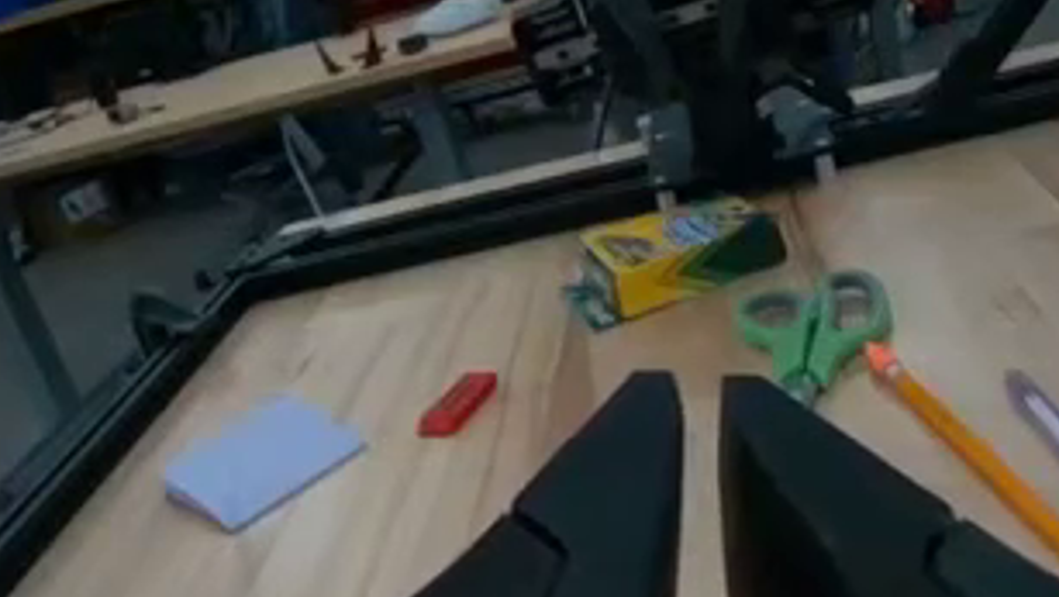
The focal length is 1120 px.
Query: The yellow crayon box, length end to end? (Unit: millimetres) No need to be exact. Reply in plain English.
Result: Best guess, 127 mm.
